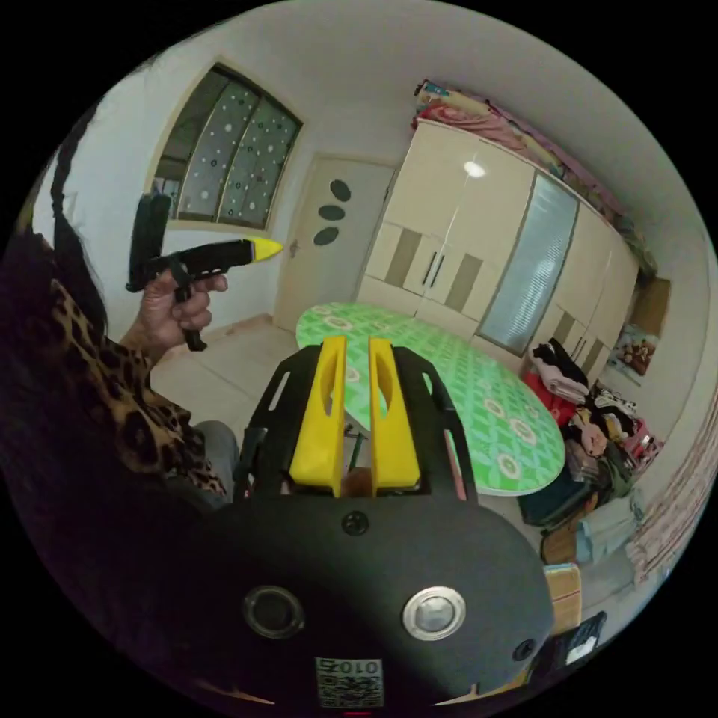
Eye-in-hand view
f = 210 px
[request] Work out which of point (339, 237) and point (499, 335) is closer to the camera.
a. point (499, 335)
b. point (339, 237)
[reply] a
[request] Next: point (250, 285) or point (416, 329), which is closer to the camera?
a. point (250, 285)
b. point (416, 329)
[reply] b
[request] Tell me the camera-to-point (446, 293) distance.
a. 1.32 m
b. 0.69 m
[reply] a
